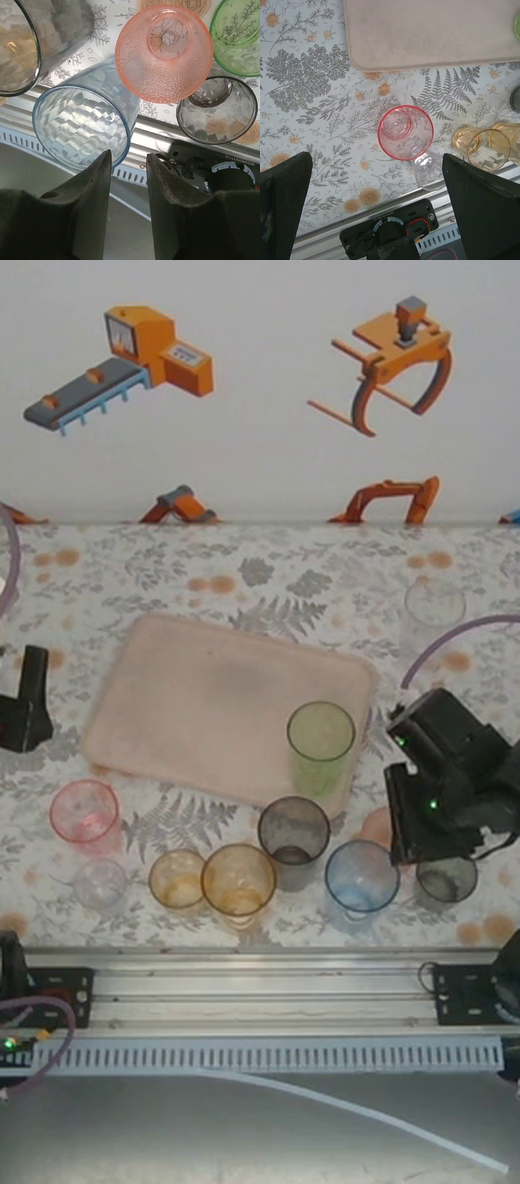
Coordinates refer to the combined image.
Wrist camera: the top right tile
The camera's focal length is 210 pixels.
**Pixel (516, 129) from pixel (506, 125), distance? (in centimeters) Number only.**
4

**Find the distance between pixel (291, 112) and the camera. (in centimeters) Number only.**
37

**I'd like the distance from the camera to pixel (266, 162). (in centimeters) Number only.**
38

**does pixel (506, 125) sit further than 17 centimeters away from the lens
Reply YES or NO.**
YES

